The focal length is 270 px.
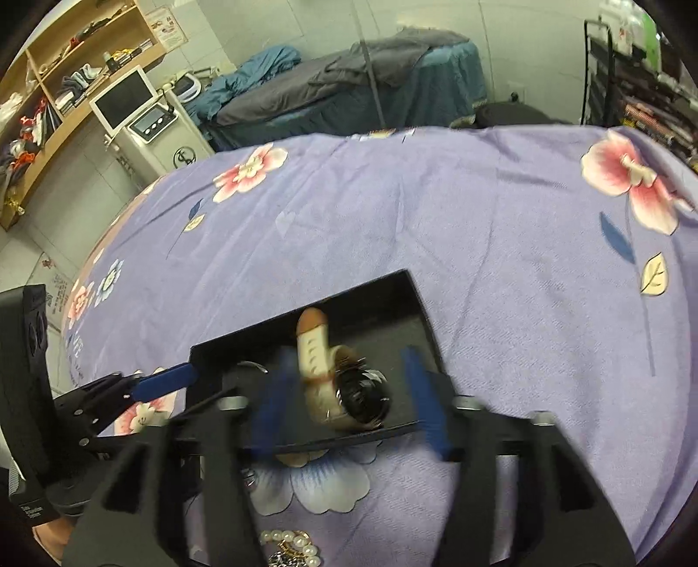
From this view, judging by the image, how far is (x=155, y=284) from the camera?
35.5 centimetres

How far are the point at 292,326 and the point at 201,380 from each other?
0.334ft

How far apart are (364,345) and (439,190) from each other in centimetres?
17.3

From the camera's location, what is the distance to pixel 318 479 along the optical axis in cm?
14.6

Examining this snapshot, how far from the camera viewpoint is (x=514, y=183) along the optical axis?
21.6 cm

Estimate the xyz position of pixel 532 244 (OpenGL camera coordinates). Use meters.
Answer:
(0.148, 0.030, -0.178)

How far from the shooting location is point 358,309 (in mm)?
192

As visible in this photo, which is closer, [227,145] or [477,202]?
[477,202]

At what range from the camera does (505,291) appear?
6.69 inches

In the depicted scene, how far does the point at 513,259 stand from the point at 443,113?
0.773 metres

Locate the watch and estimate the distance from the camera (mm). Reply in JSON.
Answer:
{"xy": [345, 384], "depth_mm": 170}

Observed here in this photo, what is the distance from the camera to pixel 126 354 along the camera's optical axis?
287 millimetres

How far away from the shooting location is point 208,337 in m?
0.256

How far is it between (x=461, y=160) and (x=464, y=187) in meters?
0.053

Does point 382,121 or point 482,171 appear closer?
point 482,171

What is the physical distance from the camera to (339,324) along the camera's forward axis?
0.203 m

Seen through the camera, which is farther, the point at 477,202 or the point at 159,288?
the point at 159,288

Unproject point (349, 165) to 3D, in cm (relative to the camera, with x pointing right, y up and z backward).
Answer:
(0.2, 16.0, -34.6)
